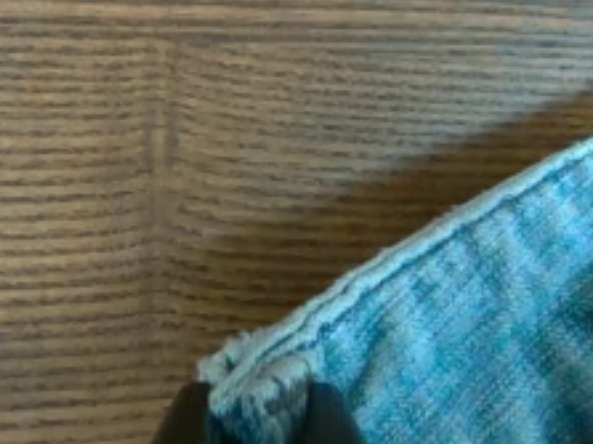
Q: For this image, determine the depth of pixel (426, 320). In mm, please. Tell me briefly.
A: Looks like 122 mm.
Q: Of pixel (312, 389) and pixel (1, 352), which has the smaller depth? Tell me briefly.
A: Pixel (312, 389) is the nearer one.
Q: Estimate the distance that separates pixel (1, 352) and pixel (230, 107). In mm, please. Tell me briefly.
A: Around 46 mm, point to point.
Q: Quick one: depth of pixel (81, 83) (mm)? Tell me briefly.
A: Approximately 119 mm.
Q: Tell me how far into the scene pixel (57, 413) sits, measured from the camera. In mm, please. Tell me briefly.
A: It's roughly 118 mm from the lens.
